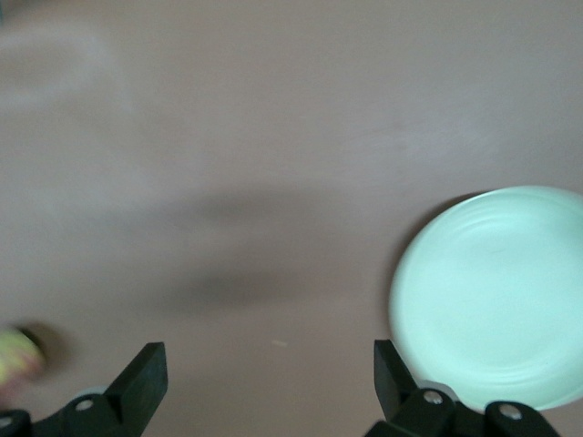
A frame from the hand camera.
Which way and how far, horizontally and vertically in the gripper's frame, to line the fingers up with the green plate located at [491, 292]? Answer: right: 21.5 cm; down: 3.7 cm
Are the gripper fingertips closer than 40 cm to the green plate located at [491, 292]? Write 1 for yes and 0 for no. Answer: 1
